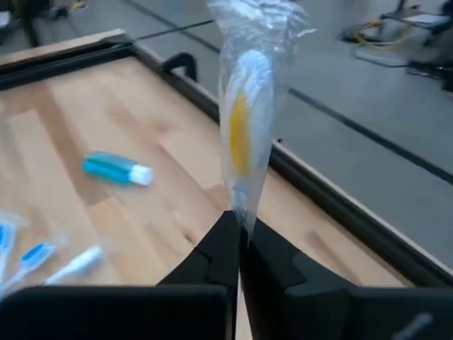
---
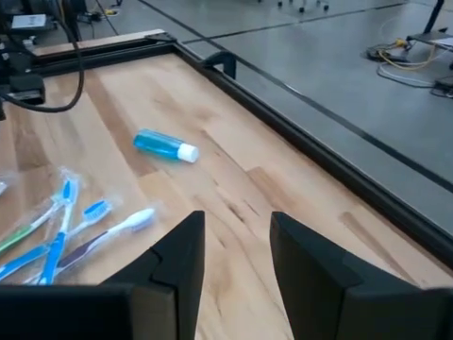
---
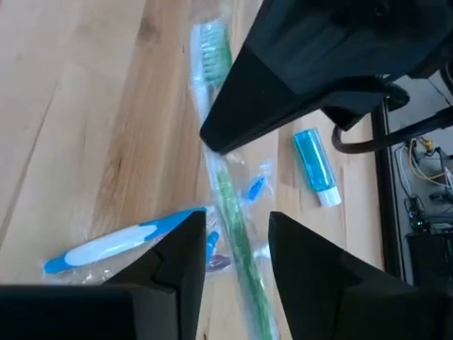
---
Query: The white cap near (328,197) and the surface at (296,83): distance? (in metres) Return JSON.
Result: {"answer_m": 0.27}
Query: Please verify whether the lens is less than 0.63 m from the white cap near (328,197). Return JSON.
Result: {"answer": true}
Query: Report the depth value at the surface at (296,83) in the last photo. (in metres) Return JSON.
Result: {"answer_m": 0.11}
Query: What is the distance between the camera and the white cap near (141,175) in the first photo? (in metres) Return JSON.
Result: {"answer_m": 0.37}
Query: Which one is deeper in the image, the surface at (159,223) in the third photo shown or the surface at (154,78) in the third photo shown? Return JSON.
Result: {"answer": "surface at (154,78) in the third photo shown"}
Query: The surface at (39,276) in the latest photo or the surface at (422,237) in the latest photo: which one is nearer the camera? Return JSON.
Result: {"answer": "surface at (39,276) in the latest photo"}
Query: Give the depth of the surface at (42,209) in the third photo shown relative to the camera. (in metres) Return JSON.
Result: {"answer_m": 0.18}
